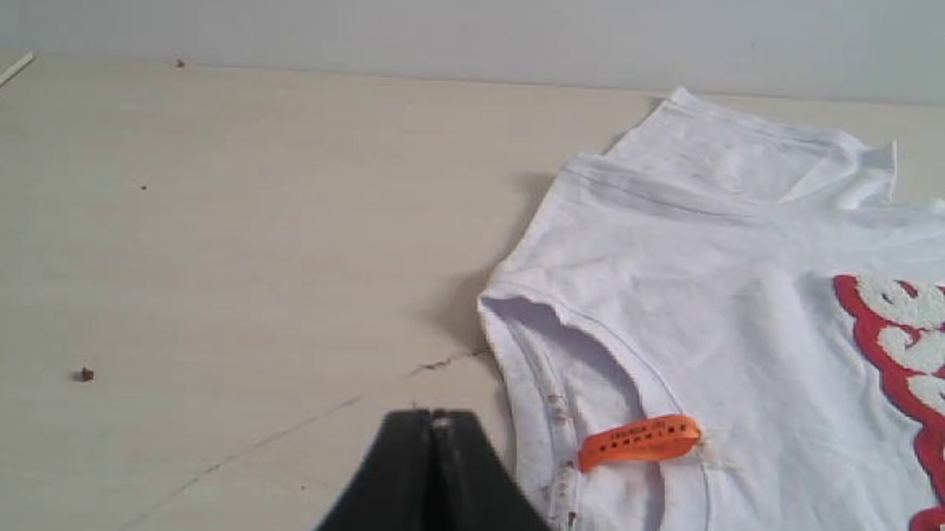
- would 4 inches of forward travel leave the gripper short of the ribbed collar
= yep
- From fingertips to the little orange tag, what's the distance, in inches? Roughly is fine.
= 9
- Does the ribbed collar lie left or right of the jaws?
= right
